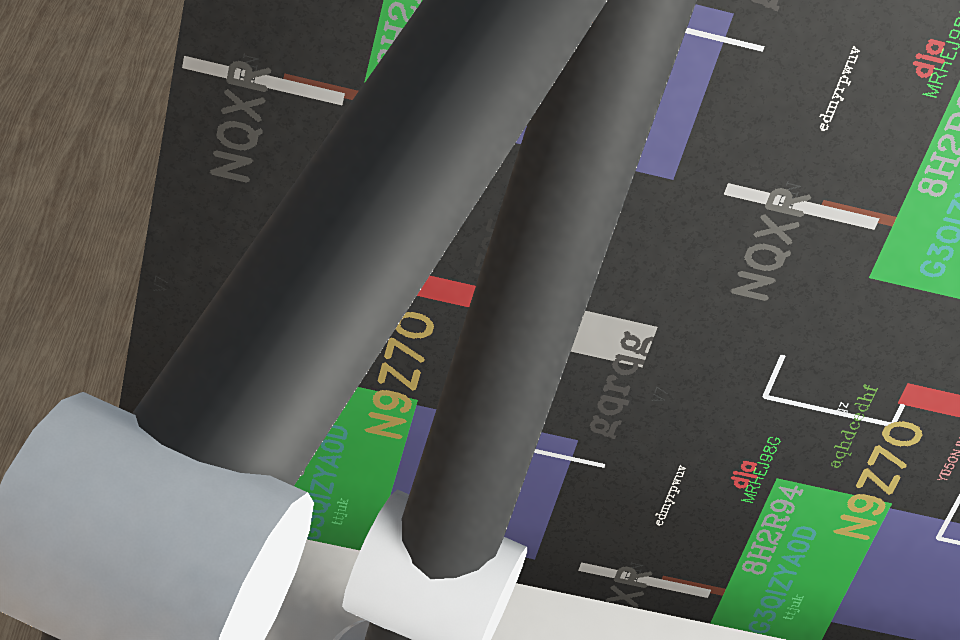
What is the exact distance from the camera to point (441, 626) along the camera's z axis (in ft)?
3.232

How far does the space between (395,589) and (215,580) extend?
45.9cm

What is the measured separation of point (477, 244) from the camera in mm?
1160

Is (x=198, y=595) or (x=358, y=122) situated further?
(x=358, y=122)

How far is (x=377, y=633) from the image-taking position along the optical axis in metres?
1.026

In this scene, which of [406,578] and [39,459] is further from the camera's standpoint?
[406,578]

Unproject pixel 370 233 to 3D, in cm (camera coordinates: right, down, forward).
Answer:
(-3.5, -2.7, 59.6)

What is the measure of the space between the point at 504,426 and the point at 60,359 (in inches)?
68.01

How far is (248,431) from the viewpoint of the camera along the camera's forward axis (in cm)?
56.5

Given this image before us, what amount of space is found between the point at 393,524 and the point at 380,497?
0.301m

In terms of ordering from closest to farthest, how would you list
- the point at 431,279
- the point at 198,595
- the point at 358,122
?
1. the point at 198,595
2. the point at 358,122
3. the point at 431,279

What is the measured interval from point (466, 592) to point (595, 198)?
0.788 feet

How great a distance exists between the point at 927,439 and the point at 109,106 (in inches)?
81.44

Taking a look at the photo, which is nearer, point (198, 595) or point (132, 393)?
point (198, 595)

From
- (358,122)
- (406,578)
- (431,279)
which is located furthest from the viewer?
(431,279)

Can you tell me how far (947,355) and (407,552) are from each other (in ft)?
1.331

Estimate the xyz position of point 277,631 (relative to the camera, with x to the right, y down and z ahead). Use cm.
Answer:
(-12.0, 18.4, 111.3)

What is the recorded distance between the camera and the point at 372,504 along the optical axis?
1.297m

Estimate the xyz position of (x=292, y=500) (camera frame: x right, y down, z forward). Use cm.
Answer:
(-5.5, 5.3, 55.5)

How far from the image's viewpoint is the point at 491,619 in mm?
986

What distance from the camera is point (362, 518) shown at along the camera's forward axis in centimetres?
130.6

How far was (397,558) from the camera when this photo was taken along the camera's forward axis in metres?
0.986

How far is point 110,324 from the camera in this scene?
2634mm
